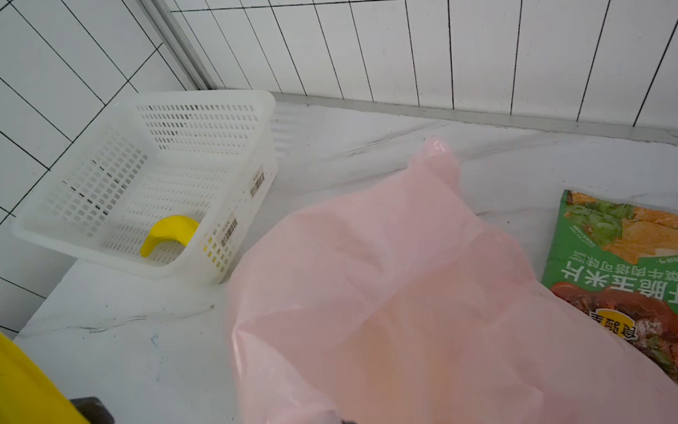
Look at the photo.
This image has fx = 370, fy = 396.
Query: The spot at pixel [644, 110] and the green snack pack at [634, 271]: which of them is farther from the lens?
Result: the spot at pixel [644, 110]
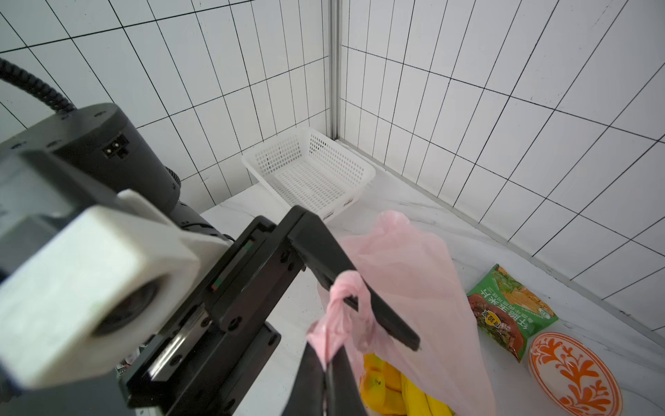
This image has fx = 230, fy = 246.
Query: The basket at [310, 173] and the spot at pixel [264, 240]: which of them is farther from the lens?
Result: the basket at [310, 173]
